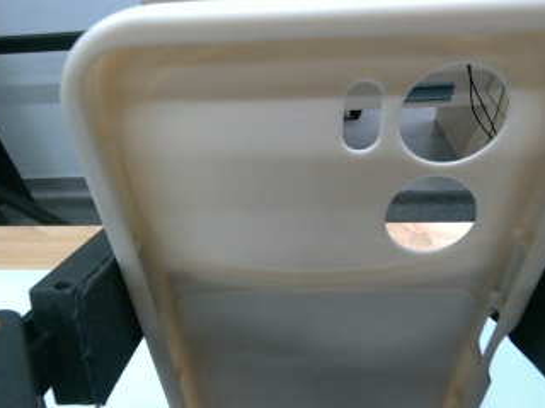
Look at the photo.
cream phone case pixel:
(334, 211)
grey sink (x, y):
Grey sink not visible.
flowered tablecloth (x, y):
Not in view.
